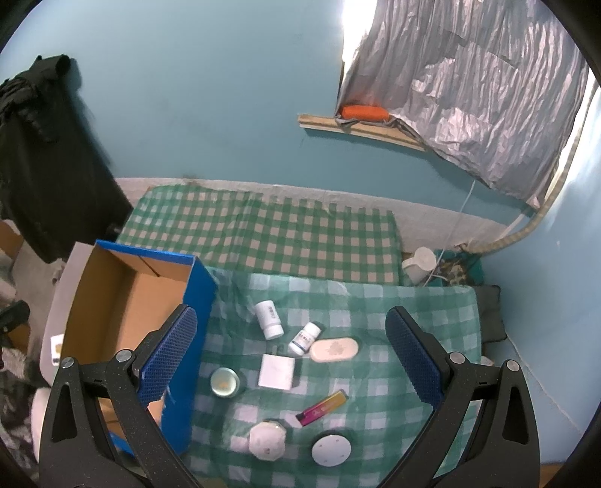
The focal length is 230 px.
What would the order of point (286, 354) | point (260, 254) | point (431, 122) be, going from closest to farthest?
point (286, 354)
point (431, 122)
point (260, 254)

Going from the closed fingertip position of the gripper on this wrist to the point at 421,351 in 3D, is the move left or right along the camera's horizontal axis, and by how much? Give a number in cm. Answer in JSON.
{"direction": "right", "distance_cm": 5.0}

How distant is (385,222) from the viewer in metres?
0.86

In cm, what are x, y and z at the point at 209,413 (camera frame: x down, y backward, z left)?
(26.5, -27.2, 12.6)

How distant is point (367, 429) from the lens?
0.854 ft

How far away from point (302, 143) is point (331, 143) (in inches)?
3.79

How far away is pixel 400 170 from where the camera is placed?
727 millimetres

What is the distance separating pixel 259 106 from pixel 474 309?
765 mm

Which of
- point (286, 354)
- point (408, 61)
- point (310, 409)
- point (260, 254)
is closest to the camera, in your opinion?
point (310, 409)

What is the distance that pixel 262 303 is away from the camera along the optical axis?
34.6 centimetres

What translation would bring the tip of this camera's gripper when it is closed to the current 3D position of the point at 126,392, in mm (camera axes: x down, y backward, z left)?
(9, 84, 51)

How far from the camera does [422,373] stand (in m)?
0.07

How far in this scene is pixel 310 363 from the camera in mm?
324

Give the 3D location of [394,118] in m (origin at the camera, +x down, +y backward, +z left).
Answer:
(-0.379, -0.580, -0.317)

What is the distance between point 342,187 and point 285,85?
441mm

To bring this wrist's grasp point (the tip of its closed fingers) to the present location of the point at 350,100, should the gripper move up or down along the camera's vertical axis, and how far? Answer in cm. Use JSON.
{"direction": "up", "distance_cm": 46.6}

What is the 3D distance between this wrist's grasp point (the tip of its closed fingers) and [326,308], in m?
0.26

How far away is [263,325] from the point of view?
33.4cm

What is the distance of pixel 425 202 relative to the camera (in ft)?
2.71

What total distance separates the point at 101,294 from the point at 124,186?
978 mm

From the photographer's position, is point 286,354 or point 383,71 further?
point 383,71

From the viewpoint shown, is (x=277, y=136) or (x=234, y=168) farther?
(x=234, y=168)

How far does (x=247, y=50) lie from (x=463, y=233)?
1.19m

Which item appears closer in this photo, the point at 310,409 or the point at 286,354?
the point at 310,409

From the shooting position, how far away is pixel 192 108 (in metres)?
0.62

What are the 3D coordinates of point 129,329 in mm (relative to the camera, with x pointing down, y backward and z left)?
(162, -332, 300)

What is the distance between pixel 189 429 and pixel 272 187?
0.84 m
